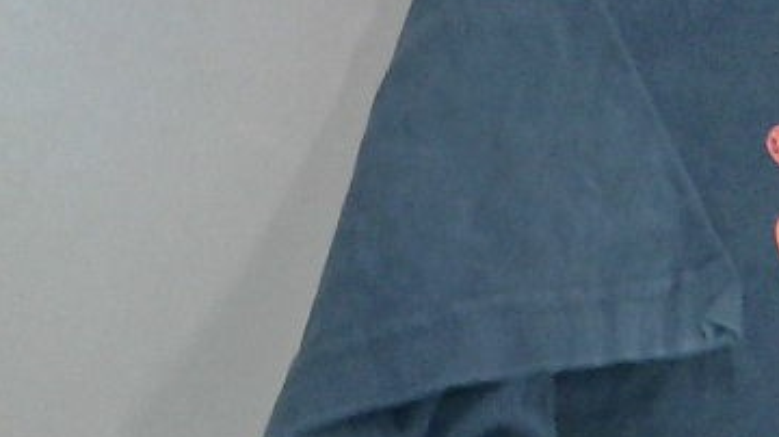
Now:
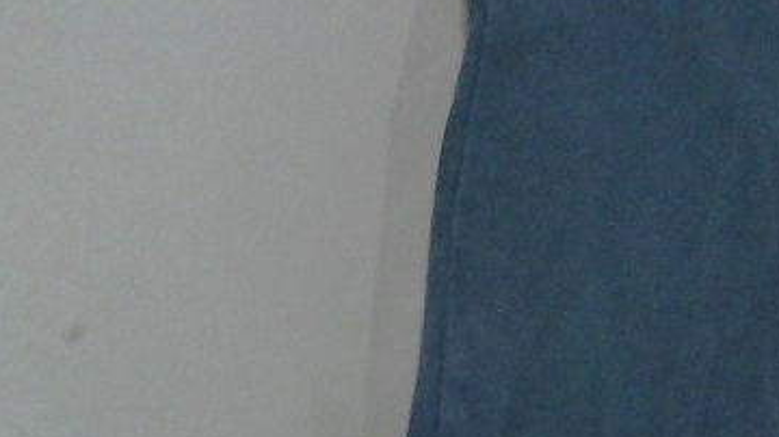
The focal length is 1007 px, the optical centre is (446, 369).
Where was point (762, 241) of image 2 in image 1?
out of view
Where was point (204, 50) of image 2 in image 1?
out of view
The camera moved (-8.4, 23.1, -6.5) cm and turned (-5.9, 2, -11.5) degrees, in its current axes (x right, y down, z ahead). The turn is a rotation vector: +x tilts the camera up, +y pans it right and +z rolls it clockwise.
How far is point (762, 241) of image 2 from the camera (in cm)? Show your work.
Same point in image 1: out of view, so can't triangulate
Estimated depth ≈ 28.5 cm
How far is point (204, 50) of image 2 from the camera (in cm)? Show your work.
Same point in image 1: out of view, so can't triangulate
Estimated depth ≈ 23.6 cm
